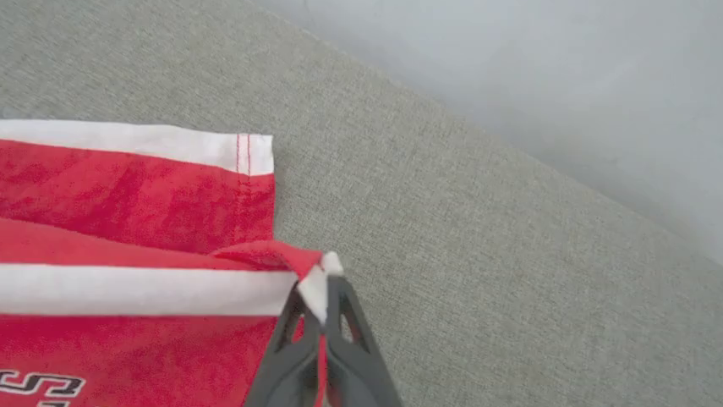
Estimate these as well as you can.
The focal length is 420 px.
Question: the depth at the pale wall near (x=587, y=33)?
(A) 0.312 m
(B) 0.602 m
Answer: (A) 0.312 m

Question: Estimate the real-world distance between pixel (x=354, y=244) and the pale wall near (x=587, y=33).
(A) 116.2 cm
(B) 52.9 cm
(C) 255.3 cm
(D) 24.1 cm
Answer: (D) 24.1 cm

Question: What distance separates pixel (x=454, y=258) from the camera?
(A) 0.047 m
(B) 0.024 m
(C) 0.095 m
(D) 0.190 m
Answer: (D) 0.190 m

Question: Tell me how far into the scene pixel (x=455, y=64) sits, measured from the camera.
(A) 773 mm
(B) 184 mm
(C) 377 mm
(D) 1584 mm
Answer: (C) 377 mm

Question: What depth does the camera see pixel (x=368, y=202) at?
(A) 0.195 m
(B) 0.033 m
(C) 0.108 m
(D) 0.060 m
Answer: (A) 0.195 m

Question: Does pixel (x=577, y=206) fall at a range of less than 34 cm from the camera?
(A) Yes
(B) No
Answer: (A) Yes

